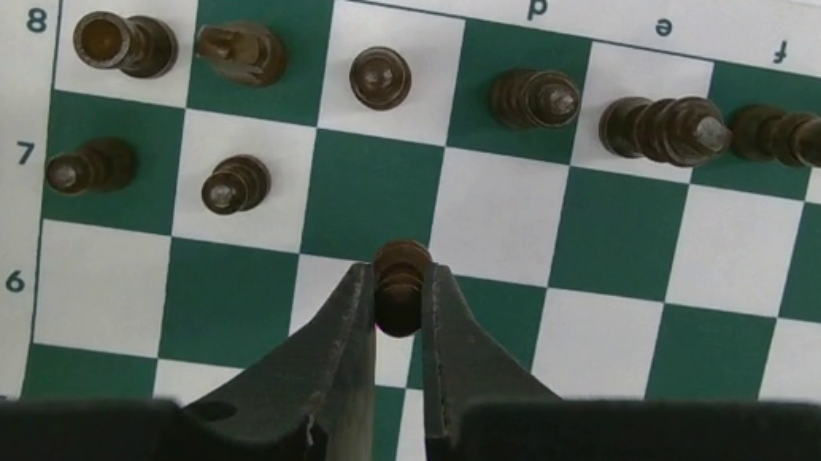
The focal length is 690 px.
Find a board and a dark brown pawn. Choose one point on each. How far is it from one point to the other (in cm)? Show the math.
Board: at (734, 278), depth: about 21.0 cm
Dark brown pawn: at (118, 42), depth: about 16.3 cm
Gap in the image plane: about 17.8 cm
Depth gap = 21.0 - 16.3 = 4.7 cm
Distance = sqrt(gap in the image plane^2 + depth gap^2) = sqrt(17.8^2 + 4.7^2) = 18.4 cm
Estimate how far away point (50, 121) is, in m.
0.191
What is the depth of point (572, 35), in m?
0.197
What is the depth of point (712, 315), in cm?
21.1
